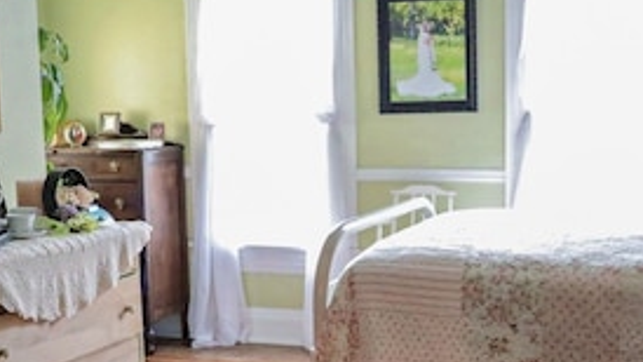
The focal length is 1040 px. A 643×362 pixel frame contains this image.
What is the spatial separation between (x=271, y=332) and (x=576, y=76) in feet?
6.92

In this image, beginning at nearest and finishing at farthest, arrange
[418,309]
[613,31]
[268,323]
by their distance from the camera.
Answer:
[418,309] < [613,31] < [268,323]

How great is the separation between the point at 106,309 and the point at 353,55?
2.32 metres

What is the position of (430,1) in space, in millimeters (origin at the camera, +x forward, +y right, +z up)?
(5108, 534, 867)

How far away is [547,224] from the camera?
3650 millimetres

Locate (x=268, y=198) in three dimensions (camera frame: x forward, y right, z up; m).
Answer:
(5.53, -0.28, -0.10)

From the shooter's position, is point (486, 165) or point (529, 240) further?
point (486, 165)

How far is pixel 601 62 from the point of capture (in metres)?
4.80

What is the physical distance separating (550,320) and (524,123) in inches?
85.3

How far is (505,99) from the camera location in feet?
16.4

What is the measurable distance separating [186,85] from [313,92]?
0.76m

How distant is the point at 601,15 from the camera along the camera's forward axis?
478 cm

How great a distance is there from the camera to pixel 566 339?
2.88m

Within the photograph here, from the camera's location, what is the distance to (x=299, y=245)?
5470mm

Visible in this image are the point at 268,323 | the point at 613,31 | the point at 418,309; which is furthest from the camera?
the point at 268,323

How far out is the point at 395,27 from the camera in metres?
5.21

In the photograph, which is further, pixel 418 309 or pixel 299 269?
pixel 299 269

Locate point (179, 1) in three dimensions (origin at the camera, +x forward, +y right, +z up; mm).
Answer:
(5697, -751, 949)

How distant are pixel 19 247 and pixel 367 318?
3.43ft

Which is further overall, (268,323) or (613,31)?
(268,323)

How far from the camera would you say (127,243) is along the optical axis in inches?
138

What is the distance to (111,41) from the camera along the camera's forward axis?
5865mm

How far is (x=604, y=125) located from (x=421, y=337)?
2.16 metres
